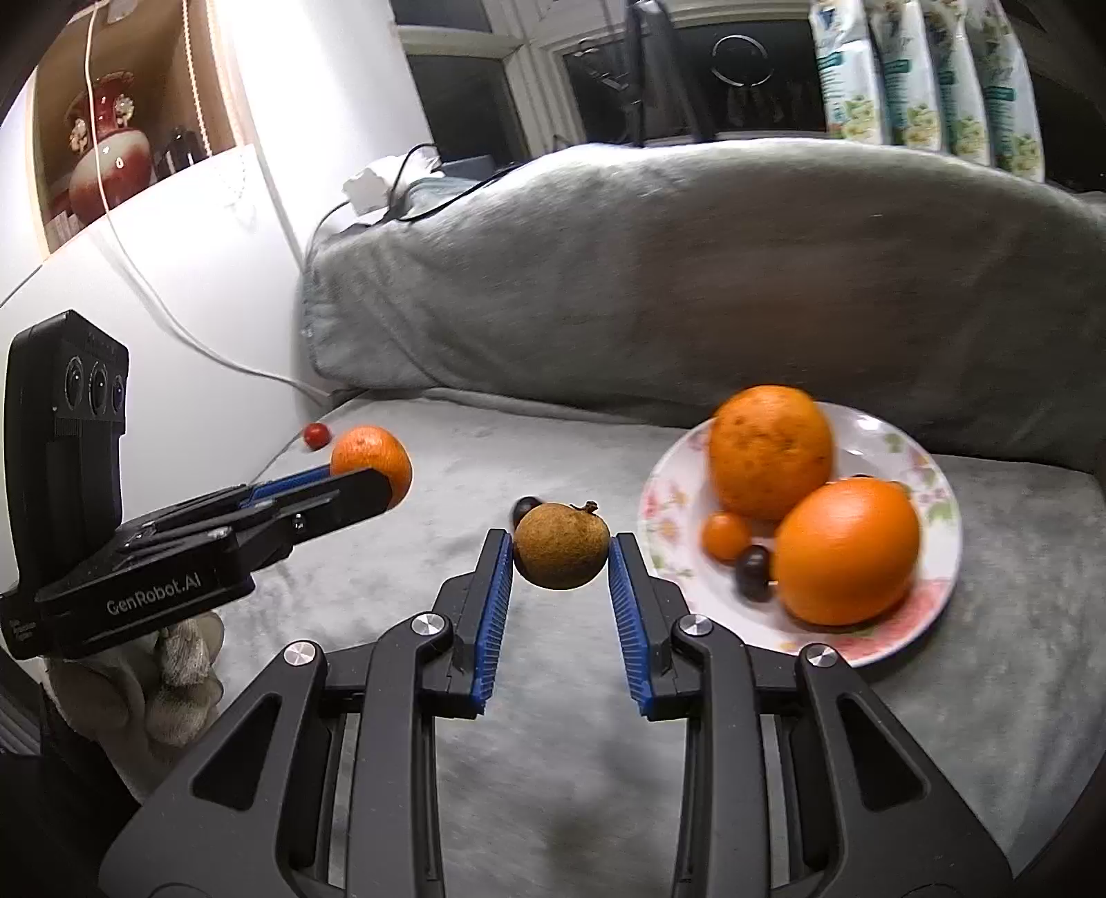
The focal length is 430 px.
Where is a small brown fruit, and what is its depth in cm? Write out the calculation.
Location: (562, 546)
Endpoints: (513, 541), (608, 548)
Apparent span = √((608 - 513)² + (548 - 541)²) = 95 px
True span ≈ 2.7 cm
Depth = focal length × true span / apparent span = 430 × 2.7 / 95 = 12.2 cm
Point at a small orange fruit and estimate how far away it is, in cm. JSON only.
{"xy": [726, 534], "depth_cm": 19.9}
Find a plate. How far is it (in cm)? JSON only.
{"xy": [892, 643], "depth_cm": 11.5}
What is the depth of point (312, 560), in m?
0.292
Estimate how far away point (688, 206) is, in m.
0.210
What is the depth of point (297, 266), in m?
0.449
